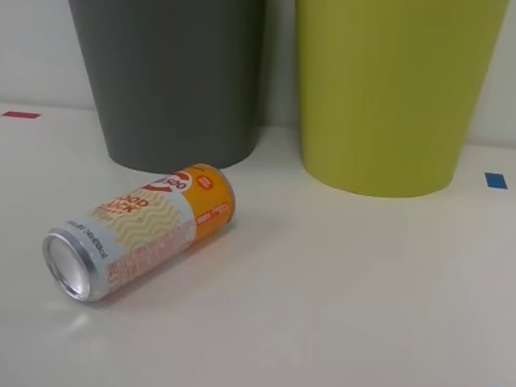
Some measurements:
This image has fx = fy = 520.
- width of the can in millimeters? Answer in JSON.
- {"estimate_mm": 52}
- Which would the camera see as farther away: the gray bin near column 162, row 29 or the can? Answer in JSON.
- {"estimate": "gray bin"}
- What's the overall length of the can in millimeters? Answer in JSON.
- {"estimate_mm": 141}
